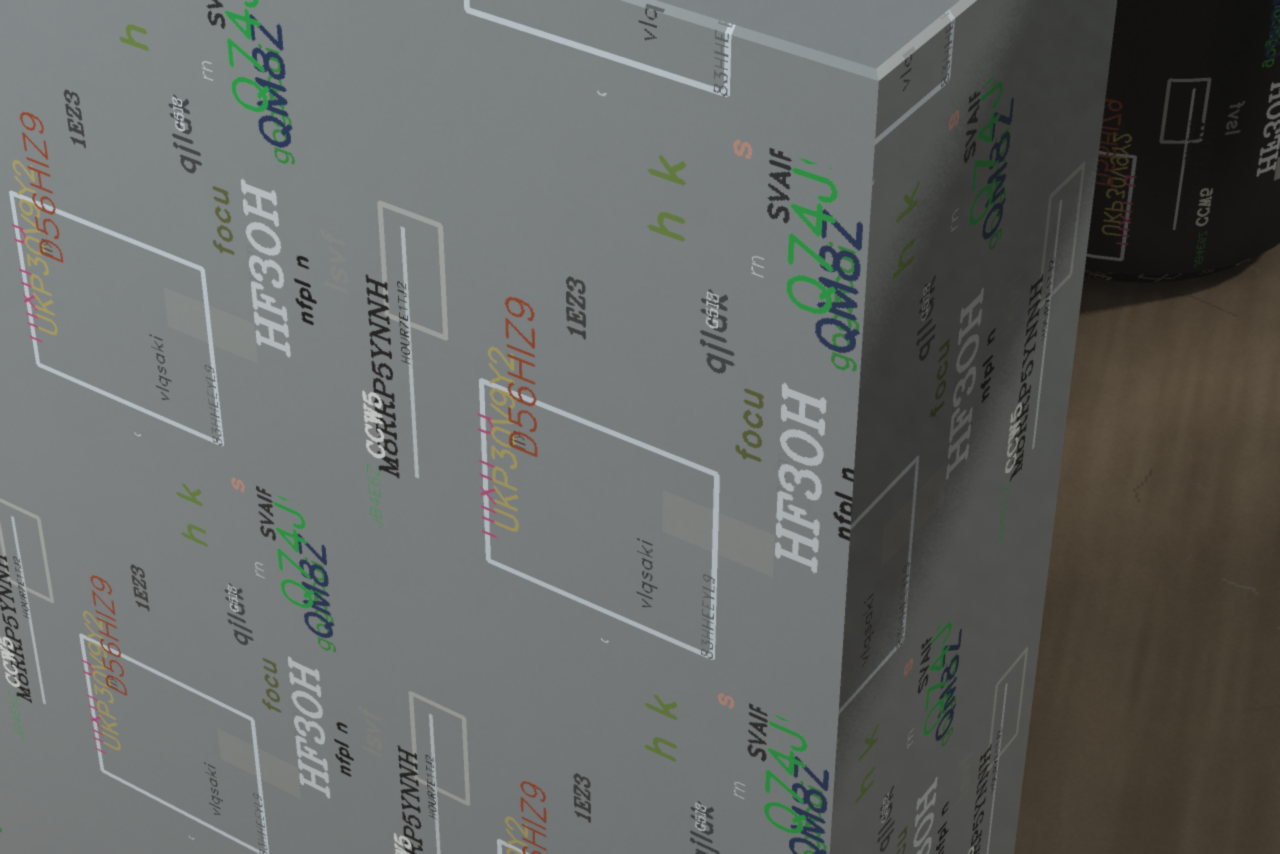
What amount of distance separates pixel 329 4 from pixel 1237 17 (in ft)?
1.020

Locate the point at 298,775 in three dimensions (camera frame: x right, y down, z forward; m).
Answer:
(-0.050, 0.052, 0.397)

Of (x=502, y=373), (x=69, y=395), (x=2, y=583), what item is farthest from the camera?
(x=2, y=583)

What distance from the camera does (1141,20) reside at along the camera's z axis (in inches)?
22.55

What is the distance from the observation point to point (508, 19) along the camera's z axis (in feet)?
0.972

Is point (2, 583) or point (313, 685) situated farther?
point (2, 583)

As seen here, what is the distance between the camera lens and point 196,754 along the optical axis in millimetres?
410

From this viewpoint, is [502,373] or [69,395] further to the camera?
[69,395]

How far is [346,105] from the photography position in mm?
318

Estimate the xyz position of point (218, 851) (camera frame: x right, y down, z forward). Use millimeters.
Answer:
(-66, 66, 420)

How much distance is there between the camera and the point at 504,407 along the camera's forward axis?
329mm

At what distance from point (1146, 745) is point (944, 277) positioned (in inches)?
8.32

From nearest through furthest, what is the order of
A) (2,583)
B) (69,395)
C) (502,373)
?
(502,373)
(69,395)
(2,583)

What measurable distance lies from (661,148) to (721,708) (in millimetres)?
78

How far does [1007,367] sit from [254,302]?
9.7 cm

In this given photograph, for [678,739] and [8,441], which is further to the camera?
[8,441]

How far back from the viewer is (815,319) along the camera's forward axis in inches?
11.54

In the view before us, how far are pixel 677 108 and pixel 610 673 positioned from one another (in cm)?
8.6

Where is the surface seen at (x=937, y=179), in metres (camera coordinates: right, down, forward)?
(0.033, -0.027, 0.293)

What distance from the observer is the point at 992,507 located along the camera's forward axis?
34.5 cm

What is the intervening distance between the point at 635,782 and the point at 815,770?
0.031 m

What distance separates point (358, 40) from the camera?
31.1 centimetres

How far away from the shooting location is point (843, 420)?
0.298 m
